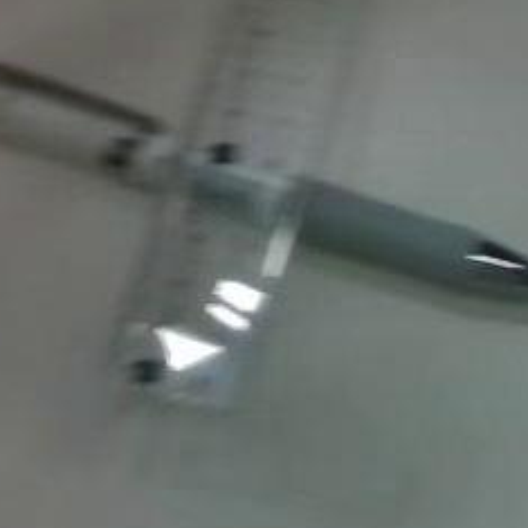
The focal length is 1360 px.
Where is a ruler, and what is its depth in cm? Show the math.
Location: (203, 295)
Endpoints: (184, 128), (312, 169)
Apparent size = √((312 − 184)² + (169 − 128)²) = 134 px
Real size ≈ 2.8 cm
Distance from the camera = focal length × real size / apparent size = 1360 × 2.8 / 134 = 28.4 cm
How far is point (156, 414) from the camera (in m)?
0.281
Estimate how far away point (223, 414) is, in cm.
27.8
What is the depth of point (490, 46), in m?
0.290
